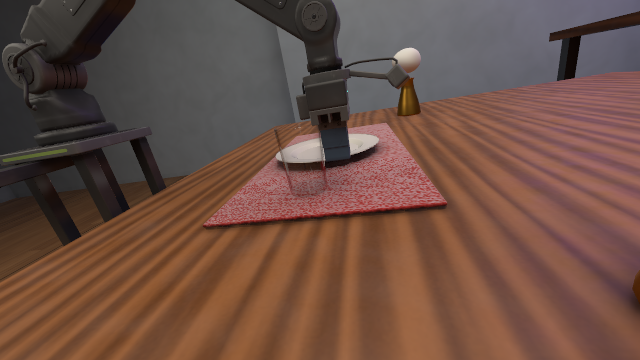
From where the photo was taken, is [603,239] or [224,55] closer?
[603,239]

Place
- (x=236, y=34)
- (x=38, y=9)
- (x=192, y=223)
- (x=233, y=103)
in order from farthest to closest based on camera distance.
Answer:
(x=233, y=103), (x=236, y=34), (x=38, y=9), (x=192, y=223)

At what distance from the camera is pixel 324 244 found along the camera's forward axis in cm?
29.1

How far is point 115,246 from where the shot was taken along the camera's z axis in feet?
1.236

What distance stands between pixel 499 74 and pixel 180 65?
3.818 metres

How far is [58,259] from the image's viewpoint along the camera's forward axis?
1.210 ft

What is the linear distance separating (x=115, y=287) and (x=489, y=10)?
3.319m

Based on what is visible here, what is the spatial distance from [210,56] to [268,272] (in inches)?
148.55

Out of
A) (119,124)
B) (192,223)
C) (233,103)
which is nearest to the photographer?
(192,223)

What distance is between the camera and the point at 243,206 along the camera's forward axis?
0.416m

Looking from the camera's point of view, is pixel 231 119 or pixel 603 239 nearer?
pixel 603 239

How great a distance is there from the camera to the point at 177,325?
21.6 cm

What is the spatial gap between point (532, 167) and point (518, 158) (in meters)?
0.046

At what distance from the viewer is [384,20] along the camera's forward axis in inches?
101.11

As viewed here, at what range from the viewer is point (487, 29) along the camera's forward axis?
2.488 metres

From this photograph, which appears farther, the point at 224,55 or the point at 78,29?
the point at 224,55

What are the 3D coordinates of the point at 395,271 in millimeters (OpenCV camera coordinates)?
(69, 83, 232)

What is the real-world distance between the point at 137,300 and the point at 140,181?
4772mm

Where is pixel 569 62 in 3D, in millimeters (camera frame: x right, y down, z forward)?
(1556, -733, 1593)

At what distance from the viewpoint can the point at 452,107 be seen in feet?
3.408

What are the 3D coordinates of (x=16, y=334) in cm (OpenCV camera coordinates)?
(-28.4, 14.5, 23.9)

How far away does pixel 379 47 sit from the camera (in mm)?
2659

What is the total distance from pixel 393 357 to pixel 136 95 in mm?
4586
